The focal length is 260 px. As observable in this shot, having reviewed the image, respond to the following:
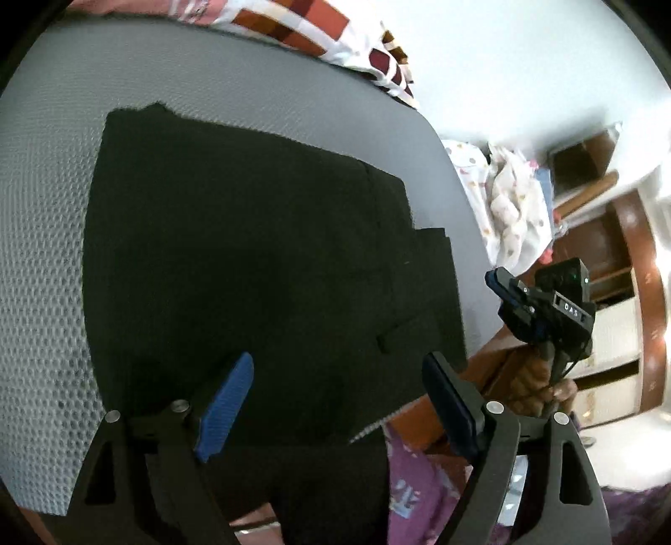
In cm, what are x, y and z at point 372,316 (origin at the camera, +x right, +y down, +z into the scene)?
(2.7, 2.4, 19.3)

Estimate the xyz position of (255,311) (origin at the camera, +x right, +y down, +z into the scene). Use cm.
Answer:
(-4.4, 1.5, 13.5)

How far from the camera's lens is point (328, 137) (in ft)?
0.852

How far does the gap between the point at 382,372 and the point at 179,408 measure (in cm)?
14.9

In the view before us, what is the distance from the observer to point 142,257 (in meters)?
0.101

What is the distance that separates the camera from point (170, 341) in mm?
103

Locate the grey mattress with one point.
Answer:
[37, 234]

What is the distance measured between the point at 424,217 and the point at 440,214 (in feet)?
0.227

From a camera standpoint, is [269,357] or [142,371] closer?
[142,371]

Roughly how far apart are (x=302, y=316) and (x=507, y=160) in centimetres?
110.2

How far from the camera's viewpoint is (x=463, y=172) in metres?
0.797

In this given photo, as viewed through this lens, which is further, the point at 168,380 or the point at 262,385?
the point at 262,385

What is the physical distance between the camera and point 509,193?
0.787 meters

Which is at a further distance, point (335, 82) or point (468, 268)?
point (468, 268)

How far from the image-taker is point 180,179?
119 mm

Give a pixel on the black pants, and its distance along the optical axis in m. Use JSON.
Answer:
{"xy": [251, 268], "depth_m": 0.138}

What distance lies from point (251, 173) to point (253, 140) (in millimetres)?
30

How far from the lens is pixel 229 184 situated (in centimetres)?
13.8

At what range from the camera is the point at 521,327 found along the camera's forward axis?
249 mm
